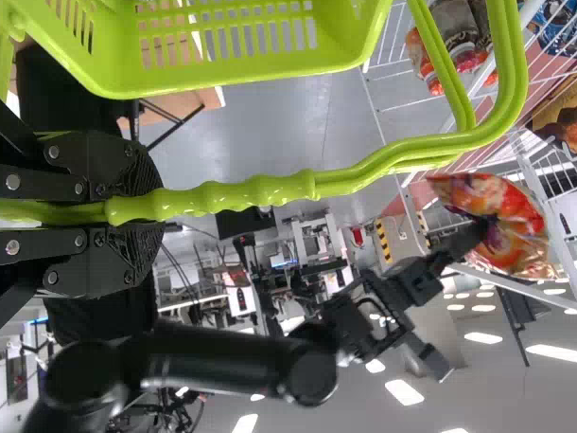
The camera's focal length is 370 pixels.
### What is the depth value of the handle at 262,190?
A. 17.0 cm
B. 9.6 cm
A

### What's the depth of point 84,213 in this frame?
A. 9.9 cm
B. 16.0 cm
B

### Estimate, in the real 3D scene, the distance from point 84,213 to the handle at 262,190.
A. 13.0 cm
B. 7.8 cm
B

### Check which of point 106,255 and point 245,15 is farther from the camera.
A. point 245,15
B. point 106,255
A

